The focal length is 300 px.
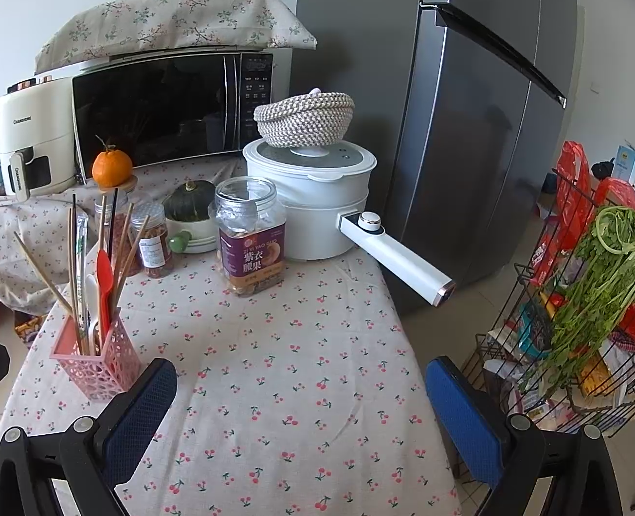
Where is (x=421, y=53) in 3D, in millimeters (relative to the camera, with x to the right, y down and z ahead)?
(197, -383, 440)

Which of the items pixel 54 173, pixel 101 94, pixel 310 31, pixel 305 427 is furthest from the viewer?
pixel 310 31

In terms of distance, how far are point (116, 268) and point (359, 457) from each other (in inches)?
12.90

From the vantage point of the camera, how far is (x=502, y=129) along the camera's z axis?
601 mm

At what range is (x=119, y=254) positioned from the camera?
10.22 inches

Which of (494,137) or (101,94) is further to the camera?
(494,137)

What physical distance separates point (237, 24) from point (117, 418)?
66.8cm

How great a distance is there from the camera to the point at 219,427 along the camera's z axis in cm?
28.2

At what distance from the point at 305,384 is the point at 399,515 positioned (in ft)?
0.648

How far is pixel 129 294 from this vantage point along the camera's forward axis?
1.384 feet

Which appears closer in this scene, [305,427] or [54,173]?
[305,427]

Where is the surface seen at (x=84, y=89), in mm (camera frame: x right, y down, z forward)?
(-456, -348, 390)

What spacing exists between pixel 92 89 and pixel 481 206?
982 mm

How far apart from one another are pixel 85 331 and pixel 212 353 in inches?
6.73

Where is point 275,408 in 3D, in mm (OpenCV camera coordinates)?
(-48, 174, 314)

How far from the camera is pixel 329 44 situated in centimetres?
64.9

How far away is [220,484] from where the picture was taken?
0.228 meters

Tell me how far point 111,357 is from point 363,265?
1.436 ft

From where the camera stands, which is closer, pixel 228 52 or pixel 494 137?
pixel 228 52

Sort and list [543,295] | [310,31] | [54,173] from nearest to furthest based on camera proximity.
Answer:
[543,295] → [54,173] → [310,31]

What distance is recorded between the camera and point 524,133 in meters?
0.665

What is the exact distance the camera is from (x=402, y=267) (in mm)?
402

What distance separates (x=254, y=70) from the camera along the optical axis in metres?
0.559
